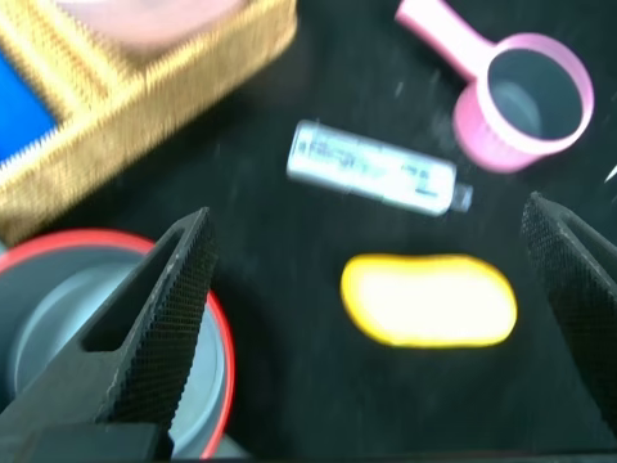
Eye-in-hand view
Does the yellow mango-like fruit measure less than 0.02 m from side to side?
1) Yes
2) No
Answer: 2
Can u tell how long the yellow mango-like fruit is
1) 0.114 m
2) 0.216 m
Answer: 1
